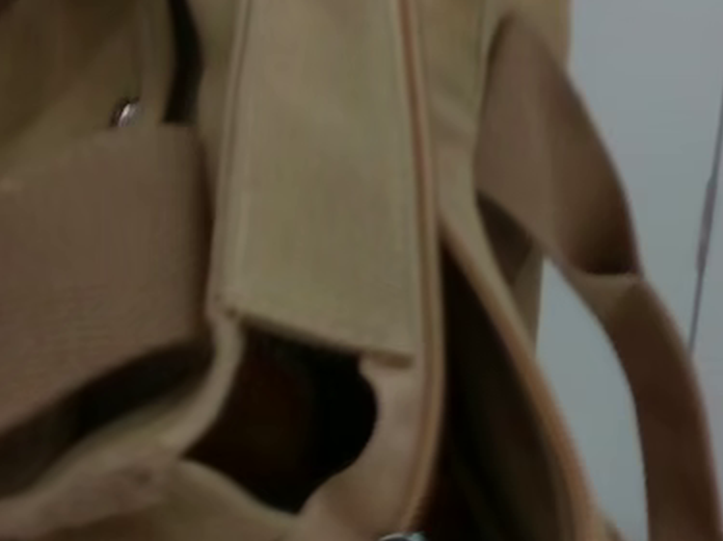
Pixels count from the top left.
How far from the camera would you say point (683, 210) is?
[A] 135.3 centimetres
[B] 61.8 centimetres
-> B
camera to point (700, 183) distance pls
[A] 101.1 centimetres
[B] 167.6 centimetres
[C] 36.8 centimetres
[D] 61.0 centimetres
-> D
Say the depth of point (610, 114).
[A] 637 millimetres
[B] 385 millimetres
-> A
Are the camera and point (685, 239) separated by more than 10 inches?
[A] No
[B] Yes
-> B
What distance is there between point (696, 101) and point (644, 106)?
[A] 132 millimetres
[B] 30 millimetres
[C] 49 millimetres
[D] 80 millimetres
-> B
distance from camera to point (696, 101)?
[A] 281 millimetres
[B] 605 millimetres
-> B
